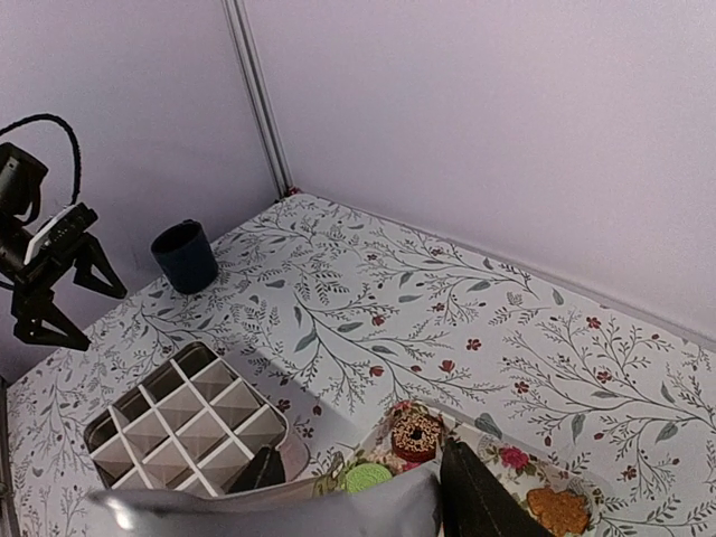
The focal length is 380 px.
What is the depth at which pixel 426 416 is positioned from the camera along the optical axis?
31.8 centimetres

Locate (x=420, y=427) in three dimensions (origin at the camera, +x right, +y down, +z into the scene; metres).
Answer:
(0.053, 0.140, 0.309)

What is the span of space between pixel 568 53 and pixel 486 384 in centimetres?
34.5

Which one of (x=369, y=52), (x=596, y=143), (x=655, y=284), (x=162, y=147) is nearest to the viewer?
(x=596, y=143)

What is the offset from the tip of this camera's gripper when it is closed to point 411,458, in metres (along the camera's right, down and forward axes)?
(0.043, 0.111, 0.202)

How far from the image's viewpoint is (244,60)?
0.649 meters

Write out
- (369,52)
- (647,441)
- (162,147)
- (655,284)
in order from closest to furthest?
(647,441) → (655,284) → (369,52) → (162,147)

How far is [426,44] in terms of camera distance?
411 mm

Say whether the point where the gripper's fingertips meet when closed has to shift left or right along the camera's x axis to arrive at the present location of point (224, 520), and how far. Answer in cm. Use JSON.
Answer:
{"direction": "left", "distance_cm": 2.7}

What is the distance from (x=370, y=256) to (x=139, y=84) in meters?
0.500

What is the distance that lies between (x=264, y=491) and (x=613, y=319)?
0.436m

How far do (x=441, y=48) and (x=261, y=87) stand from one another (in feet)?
1.380

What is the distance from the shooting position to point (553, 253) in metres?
0.449

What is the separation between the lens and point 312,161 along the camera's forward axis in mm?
720

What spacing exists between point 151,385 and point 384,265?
13.31 inches

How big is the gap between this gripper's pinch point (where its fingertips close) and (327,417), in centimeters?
28.1

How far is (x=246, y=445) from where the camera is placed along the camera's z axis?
0.964ft

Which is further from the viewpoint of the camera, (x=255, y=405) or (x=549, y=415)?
(x=255, y=405)

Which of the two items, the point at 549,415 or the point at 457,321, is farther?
the point at 457,321

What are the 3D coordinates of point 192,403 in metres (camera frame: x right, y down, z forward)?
(-0.171, 0.141, 0.351)

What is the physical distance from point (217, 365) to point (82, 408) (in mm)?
246

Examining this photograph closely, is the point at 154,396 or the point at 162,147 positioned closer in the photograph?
the point at 154,396

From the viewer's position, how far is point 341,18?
0.471 meters

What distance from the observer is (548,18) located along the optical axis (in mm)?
294

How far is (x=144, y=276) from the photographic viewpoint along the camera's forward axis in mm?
664

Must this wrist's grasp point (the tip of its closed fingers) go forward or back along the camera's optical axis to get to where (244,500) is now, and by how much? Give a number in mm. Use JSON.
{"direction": "back", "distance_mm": 28}

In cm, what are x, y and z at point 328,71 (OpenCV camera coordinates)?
(-4.9, -31.0, 55.1)
